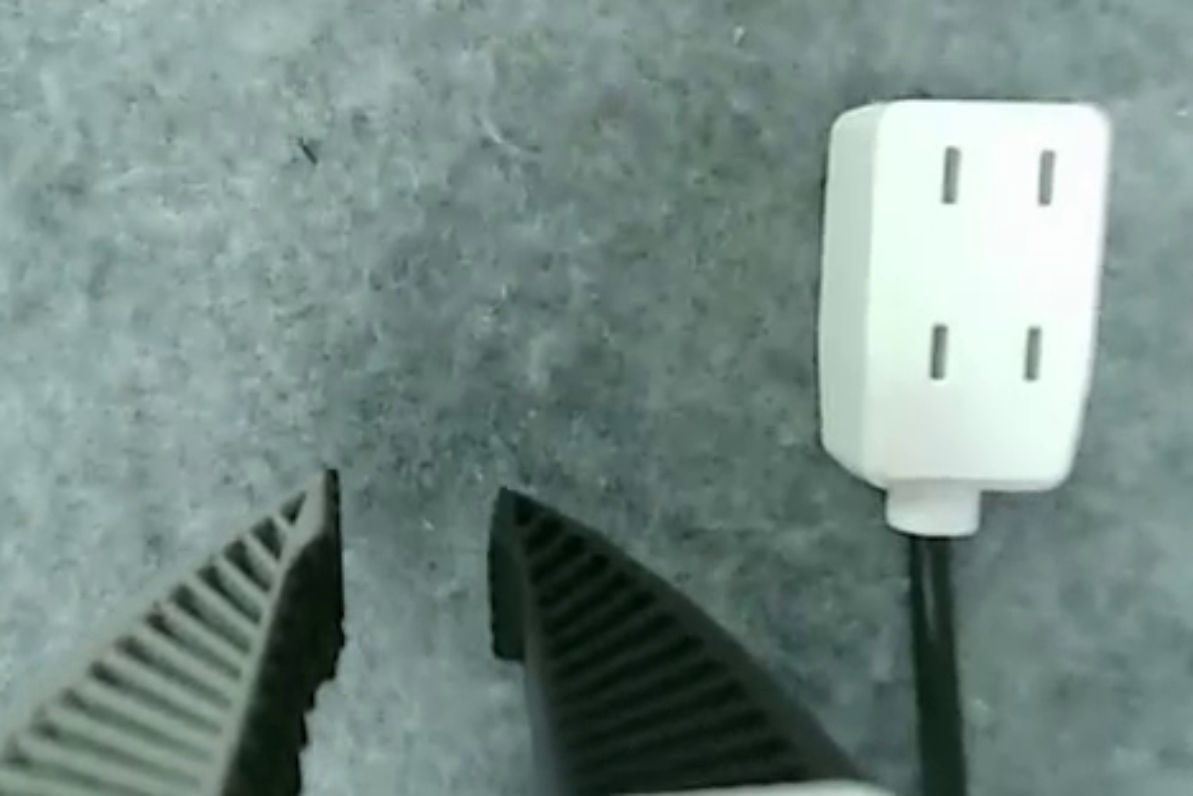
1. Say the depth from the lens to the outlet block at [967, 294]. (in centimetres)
13.2
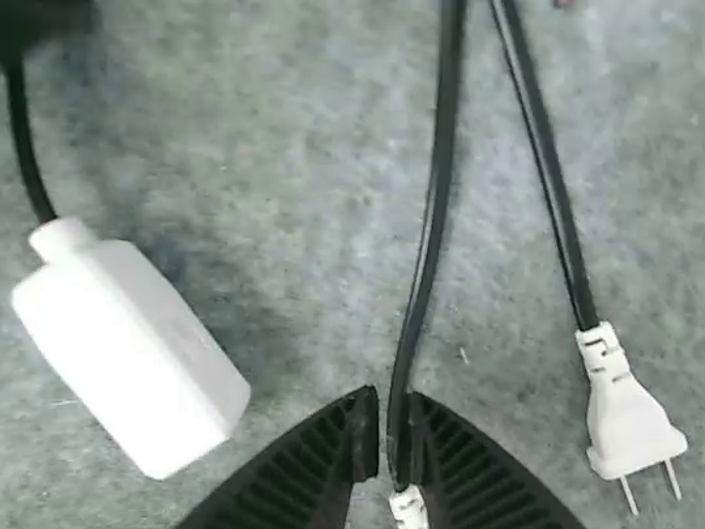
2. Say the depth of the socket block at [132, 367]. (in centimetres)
12.2
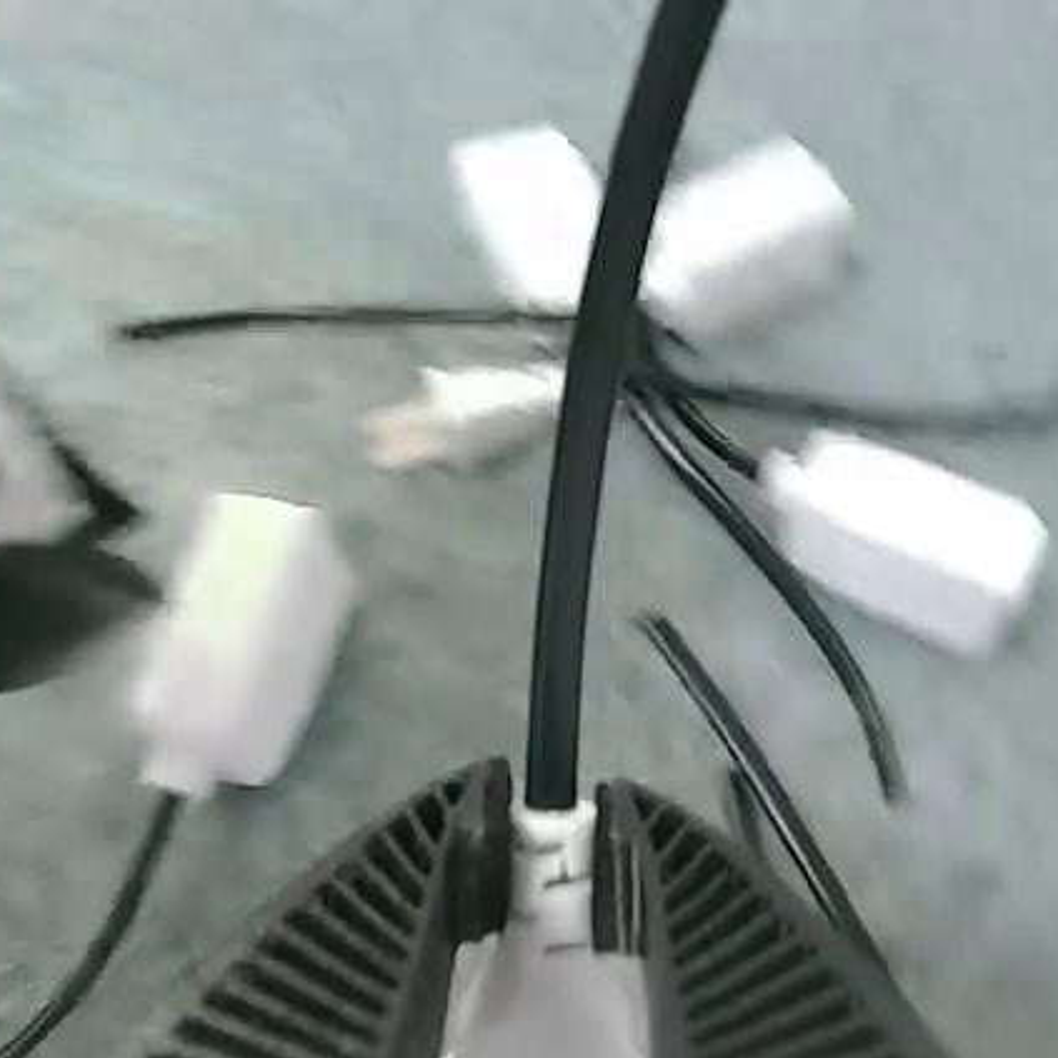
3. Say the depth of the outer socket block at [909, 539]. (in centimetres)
24.0
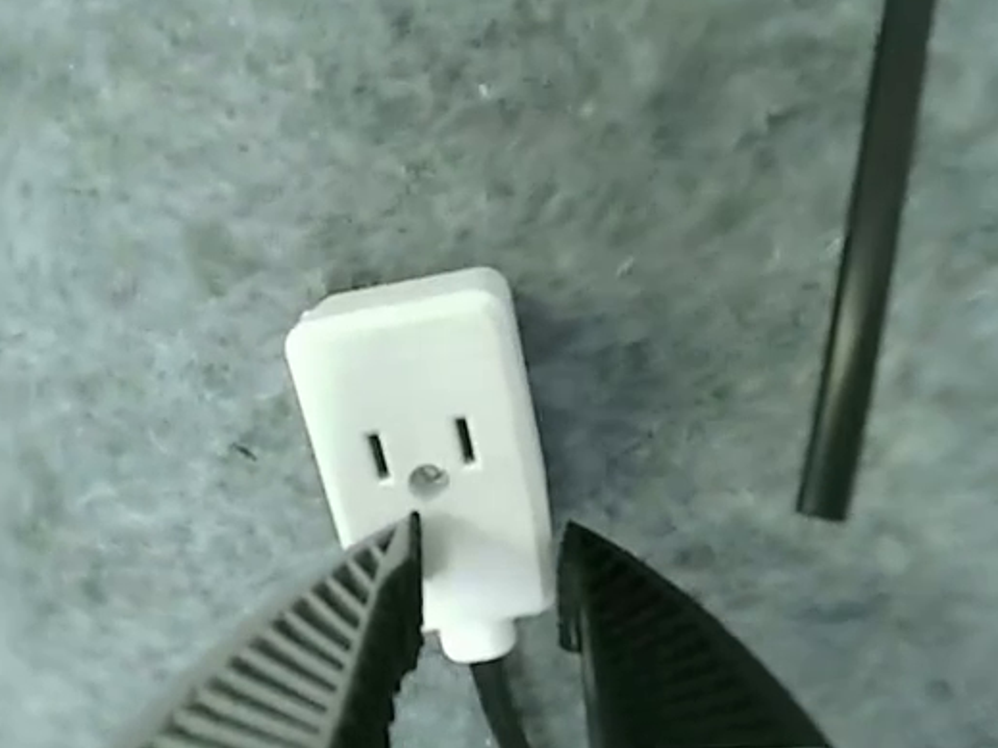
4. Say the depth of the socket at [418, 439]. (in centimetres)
11.0
